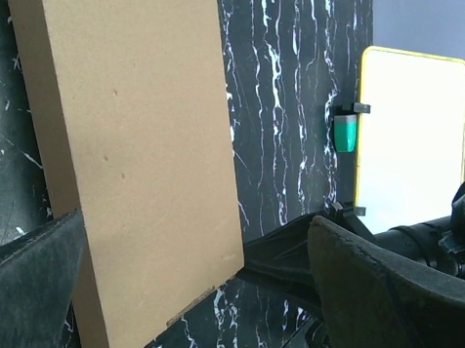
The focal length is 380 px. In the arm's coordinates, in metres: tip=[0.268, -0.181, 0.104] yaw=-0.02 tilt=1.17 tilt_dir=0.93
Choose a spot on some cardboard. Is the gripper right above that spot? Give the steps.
Cardboard: at (121, 56)
Going straight down, the gripper lands at: (97, 213)
Offset right in the picture ≈ 0.013 m
Offset up in the picture ≈ 0.078 m
Picture right, in the arm's axes = (cos(yaw), sin(yaw)) = (cos(-0.02), sin(-0.02)) = (1.000, -0.020)
Picture up, in the arm's axes = (-sin(yaw), cos(yaw)) = (0.020, 1.000)
Move = offset right × picture right + offset up × picture up = 0.013 × (1.000, -0.020) + 0.078 × (0.020, 1.000) = (0.015, 0.078) m
New position = tip + move = (0.268, -0.181) + (0.015, 0.078) = (0.283, -0.103) m
Distance to move = √(0.015² + 0.078²) = 0.079 m
Lined up (within 0.02 m)? 0.079 ≥ 0.02, so no
